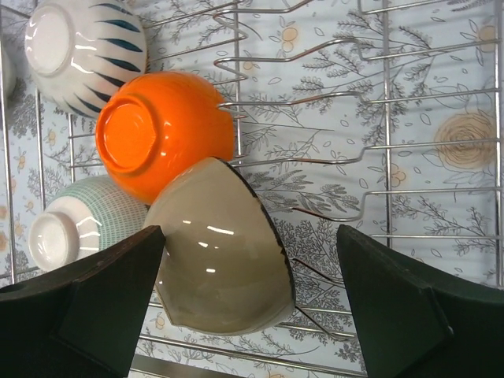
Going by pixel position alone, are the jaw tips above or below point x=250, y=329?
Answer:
above
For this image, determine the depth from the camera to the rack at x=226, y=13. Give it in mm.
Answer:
approximately 273 mm
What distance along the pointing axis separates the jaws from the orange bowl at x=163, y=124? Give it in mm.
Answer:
approximately 86 mm
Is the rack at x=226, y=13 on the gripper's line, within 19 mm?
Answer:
no
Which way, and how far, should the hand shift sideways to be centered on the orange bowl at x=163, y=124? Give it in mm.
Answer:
left: 58 mm
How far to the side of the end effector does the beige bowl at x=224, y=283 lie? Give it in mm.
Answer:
left: 11 mm
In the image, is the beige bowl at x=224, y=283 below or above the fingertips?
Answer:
below
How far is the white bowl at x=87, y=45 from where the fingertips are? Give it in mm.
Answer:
approximately 203 mm
